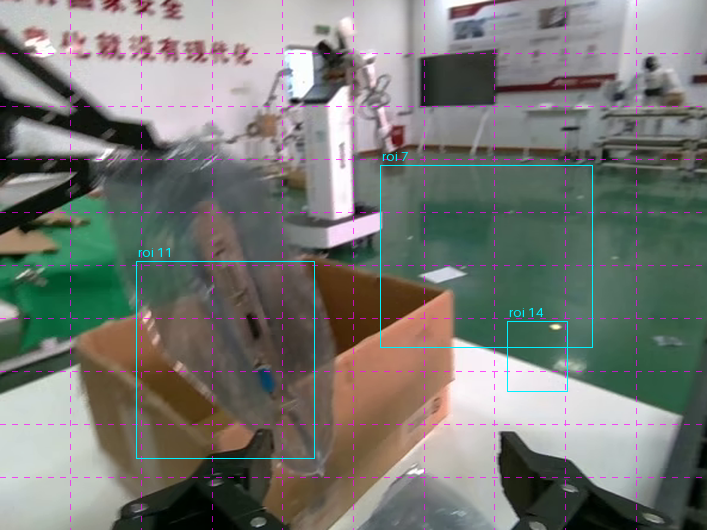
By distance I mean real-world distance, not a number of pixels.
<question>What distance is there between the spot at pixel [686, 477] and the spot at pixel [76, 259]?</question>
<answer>1.37 metres</answer>
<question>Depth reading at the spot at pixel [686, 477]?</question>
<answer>0.27 metres</answer>
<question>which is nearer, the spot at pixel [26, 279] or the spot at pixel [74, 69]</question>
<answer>The spot at pixel [26, 279]</answer>
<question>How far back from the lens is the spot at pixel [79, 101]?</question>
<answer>0.24 metres</answer>
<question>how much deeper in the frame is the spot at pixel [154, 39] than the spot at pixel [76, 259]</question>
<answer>4.59 metres</answer>
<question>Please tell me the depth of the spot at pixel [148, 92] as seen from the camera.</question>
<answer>5.94 metres</answer>
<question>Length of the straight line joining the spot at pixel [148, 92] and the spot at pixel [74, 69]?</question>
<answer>0.83 metres</answer>
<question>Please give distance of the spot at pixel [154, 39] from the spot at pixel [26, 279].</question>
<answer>5.76 metres</answer>
